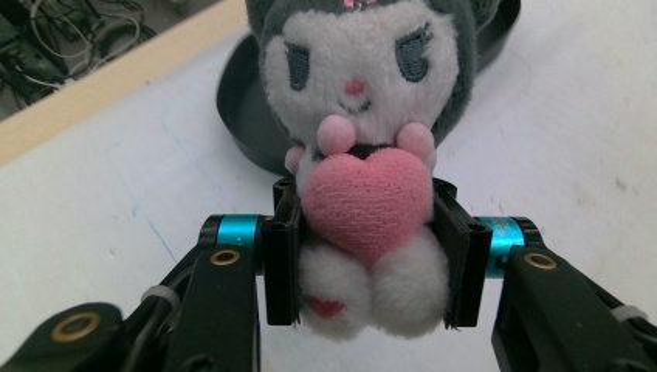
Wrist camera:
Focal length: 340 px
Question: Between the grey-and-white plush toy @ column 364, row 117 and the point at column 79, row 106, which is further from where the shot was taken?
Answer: The point at column 79, row 106.

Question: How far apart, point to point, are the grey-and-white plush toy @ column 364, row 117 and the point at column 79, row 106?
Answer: 35.0 cm.

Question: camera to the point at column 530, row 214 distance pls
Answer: 23.7 cm.

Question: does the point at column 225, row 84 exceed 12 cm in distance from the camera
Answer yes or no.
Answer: Yes.

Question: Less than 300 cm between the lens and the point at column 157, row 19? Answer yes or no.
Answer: Yes.

